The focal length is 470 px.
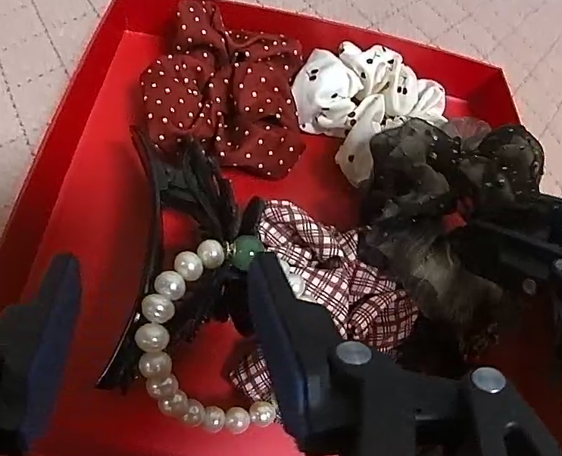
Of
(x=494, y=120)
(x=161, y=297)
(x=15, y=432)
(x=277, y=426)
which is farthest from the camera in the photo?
(x=494, y=120)

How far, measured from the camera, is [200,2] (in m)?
0.217

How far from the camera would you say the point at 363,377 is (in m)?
0.077

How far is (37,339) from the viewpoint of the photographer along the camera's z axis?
75 mm

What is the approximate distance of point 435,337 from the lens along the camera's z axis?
180mm

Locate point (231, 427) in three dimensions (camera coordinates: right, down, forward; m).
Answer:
(-0.014, 0.070, 0.153)

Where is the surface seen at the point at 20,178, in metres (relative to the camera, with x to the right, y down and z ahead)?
(-0.119, -0.021, 0.191)

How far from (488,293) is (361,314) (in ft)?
0.180

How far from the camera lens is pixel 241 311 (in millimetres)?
163

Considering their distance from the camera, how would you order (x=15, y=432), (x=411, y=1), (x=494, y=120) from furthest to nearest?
(x=411, y=1), (x=494, y=120), (x=15, y=432)

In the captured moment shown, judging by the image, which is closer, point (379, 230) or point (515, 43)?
point (379, 230)

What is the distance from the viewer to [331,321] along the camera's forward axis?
3.73 inches

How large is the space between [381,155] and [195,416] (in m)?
0.124

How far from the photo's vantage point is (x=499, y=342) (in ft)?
0.615

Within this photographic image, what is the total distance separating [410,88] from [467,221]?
86 mm

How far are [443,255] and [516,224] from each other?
0.033m

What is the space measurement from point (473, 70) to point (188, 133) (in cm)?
18.0

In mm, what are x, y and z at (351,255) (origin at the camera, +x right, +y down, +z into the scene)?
(28, 11, 179)

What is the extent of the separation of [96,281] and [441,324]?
0.138 meters

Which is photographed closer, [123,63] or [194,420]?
[194,420]

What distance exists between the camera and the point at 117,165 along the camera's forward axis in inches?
7.93

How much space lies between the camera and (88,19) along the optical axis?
0.245 m
